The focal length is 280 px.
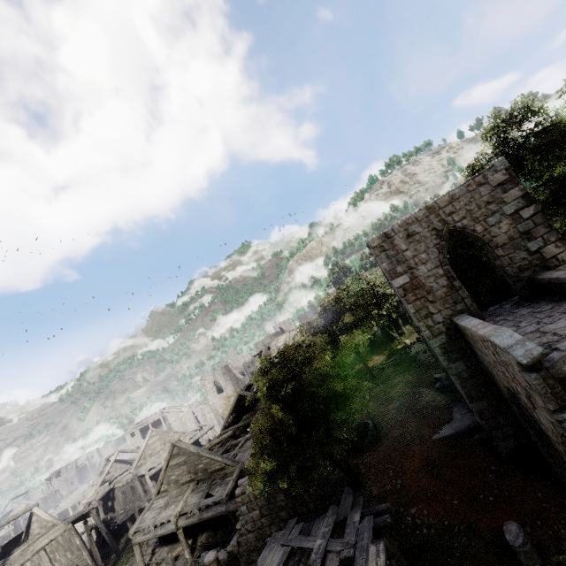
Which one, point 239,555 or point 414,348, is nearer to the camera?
point 239,555

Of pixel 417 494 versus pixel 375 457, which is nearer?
pixel 417 494

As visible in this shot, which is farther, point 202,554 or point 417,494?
point 202,554

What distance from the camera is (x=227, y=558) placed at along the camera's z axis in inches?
548

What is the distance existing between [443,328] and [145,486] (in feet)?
126

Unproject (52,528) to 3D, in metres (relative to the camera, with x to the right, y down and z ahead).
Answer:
(-21.95, 23.39, 26.97)

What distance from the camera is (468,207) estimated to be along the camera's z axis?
11602 millimetres

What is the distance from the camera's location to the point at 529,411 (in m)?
8.09

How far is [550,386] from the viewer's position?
604cm

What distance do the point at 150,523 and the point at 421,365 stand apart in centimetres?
2198

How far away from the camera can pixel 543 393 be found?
5.98 meters

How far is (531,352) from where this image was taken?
19.4 ft

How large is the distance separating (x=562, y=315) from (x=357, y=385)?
31.9 feet

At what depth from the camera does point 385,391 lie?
69.4ft

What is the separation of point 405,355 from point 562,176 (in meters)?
17.2

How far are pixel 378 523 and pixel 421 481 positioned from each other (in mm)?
4162

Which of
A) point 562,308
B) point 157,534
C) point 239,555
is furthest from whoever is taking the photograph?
point 157,534

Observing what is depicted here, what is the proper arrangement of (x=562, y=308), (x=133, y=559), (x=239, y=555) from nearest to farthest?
(x=562, y=308) → (x=239, y=555) → (x=133, y=559)

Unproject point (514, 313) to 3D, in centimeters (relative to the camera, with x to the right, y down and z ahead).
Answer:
(848, 112, 1038)

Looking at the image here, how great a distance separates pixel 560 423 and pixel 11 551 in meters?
47.4

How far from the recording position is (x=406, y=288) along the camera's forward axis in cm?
1235

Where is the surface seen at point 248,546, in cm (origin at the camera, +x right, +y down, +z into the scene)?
(-169, 1275, 1367)

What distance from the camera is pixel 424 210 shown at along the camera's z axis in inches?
478
